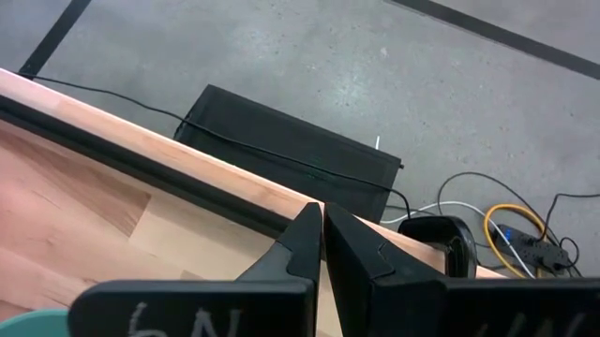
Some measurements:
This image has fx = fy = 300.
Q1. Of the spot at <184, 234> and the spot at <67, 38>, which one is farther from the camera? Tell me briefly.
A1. The spot at <67, 38> is further away.

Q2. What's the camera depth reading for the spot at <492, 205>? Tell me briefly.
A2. About 3.7 ft from the camera.

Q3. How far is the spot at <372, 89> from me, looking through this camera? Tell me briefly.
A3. The spot at <372, 89> sits about 4.0 ft away.

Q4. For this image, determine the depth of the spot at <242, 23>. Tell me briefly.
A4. Approximately 4.2 ft.

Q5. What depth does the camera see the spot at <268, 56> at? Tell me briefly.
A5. Estimated at 4.1 ft.

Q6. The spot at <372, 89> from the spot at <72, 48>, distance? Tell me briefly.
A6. About 4.1 ft.

